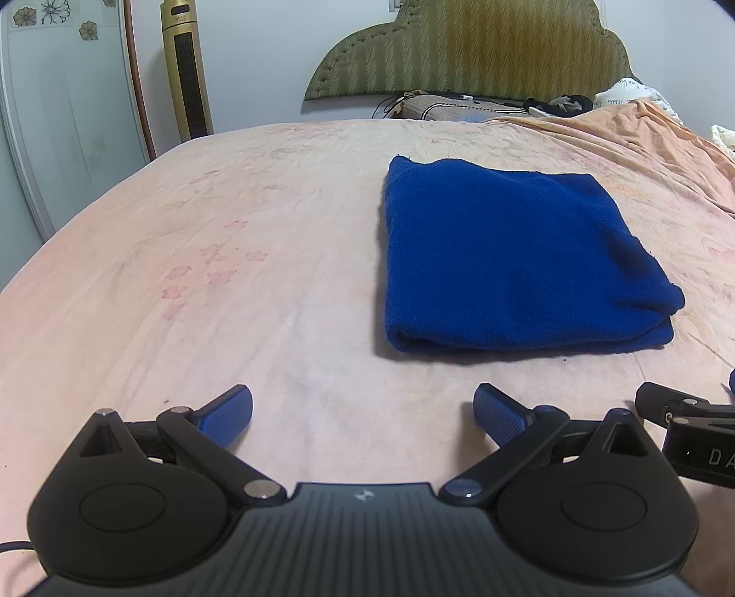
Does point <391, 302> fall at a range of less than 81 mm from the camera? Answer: no
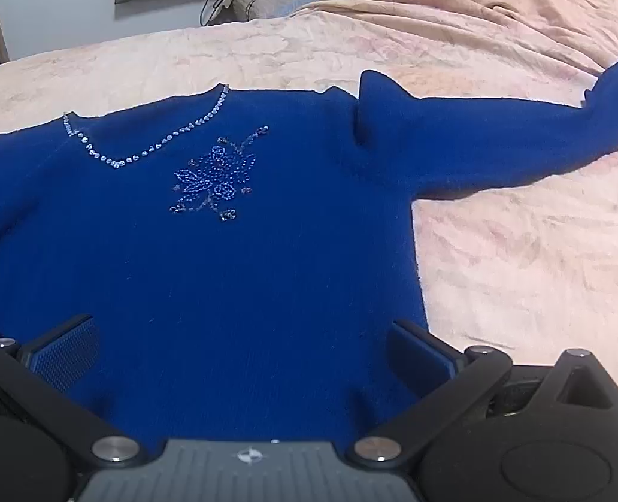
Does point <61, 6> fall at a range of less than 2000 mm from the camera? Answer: yes
